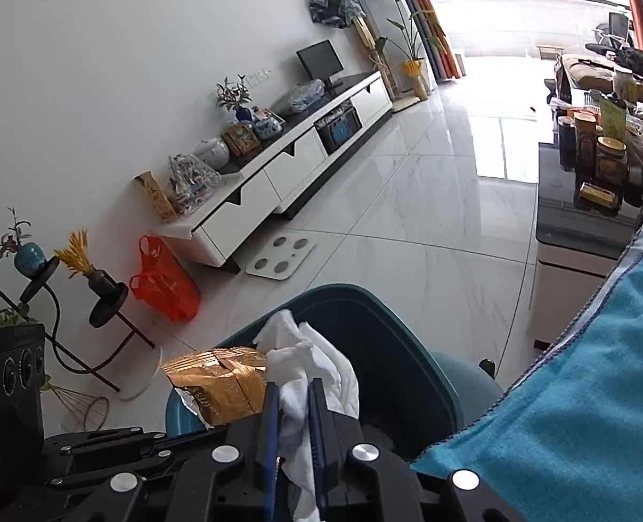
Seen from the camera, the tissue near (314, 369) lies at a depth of 0.4 ft.
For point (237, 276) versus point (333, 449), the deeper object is point (237, 276).
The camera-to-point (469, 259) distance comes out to 3.6 ft.
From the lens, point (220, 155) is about 5.2 ft away.
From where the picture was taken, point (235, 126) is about 5.4 ft away.
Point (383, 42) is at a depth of 7.7 ft.
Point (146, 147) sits 4.6 ft from the camera.
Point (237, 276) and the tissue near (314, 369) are 4.8 ft apart.
